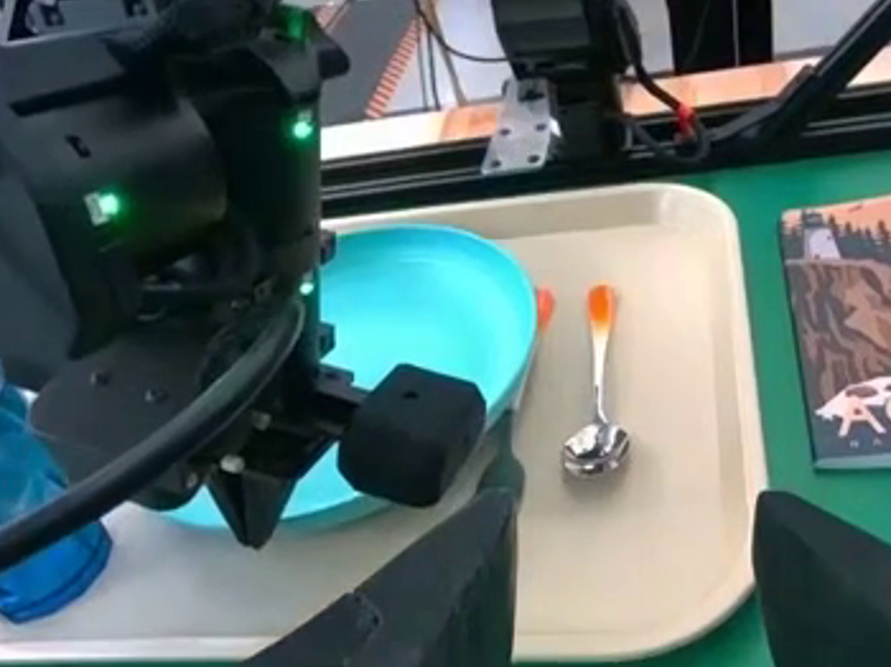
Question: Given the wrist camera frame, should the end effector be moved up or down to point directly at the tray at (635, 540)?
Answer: Down

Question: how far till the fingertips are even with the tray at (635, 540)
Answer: 235mm

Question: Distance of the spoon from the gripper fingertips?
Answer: 304mm

